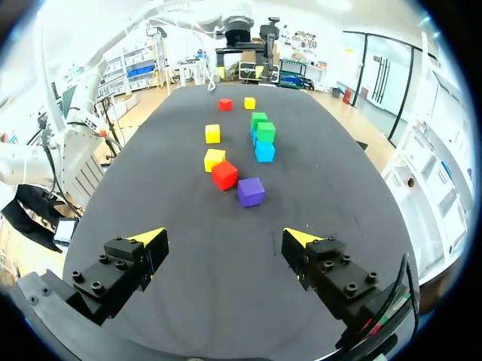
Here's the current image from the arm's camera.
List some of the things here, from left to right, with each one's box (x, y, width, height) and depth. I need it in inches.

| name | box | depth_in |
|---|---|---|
| blue storage bin | [137, 65, 17, 9] | 126.8 |
| yellow cube | [204, 149, 22, 23] | 10.4 |
| yellow cube | [205, 124, 16, 20] | 12.8 |
| red cube | [212, 161, 26, 30] | 9.2 |
| red cube | [219, 99, 14, 12] | 17.9 |
| purple cube | [237, 177, 28, 31] | 8.5 |
| yellow cube | [244, 97, 12, 13] | 18.5 |
| green cube | [251, 112, 17, 21] | 12.2 |
| blue cube | [255, 141, 21, 21] | 11.3 |
| green cube | [257, 122, 19, 21] | 11.0 |

